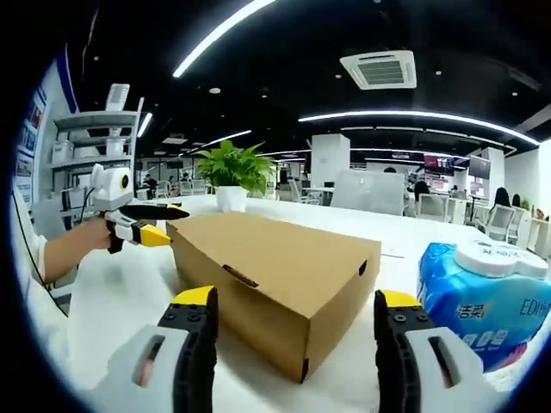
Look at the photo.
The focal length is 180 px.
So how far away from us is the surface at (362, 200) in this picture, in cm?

about 103 cm

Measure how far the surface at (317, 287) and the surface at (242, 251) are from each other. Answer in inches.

about 3 in

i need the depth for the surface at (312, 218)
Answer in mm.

about 740 mm

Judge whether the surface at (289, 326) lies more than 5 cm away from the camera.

yes

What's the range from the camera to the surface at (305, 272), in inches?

about 5 in

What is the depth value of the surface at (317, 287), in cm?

about 11 cm

